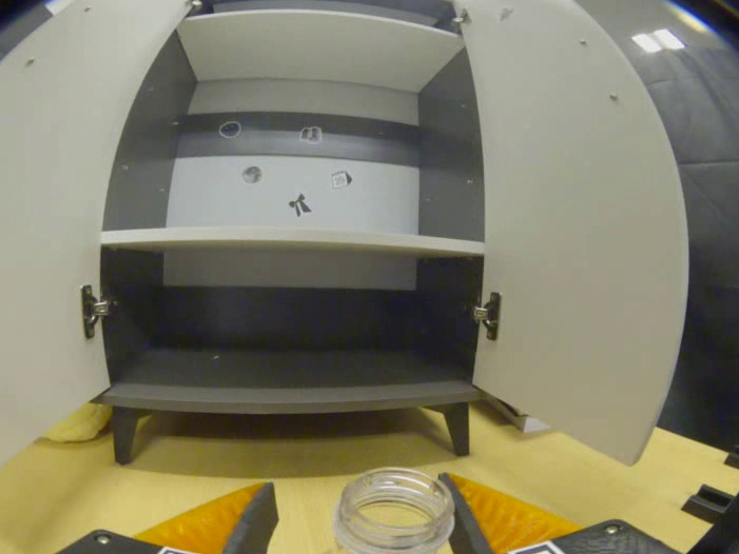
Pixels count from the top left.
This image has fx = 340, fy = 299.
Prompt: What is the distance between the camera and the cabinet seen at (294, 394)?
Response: Around 39.0 cm.

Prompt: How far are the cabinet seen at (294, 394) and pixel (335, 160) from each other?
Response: Around 52.3 cm.

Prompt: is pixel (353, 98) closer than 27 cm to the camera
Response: No.

